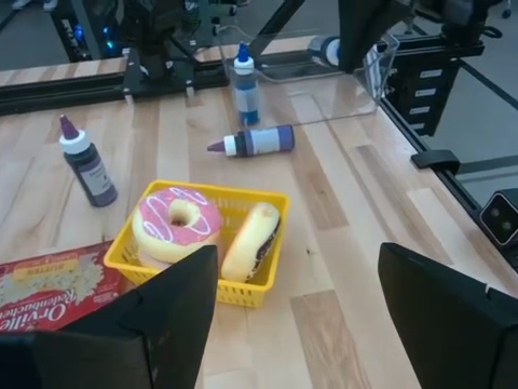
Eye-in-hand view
Operator: Which way should the pink-iced donut slide to reach the nearer side edge of the photo, right or left?
A: right B: left
Robot: B: left
Operator: To get the pink-iced donut out of the picture by the shortest sideways route, do I slide it right or left?
A: right B: left
Robot: B: left
Operator: Tearing strips off a print of this image starting at its bottom, which of the small white-and-blue bottle at (243,65) or the pink-iced donut is torn away first?
A: the pink-iced donut B: the small white-and-blue bottle
Robot: A: the pink-iced donut
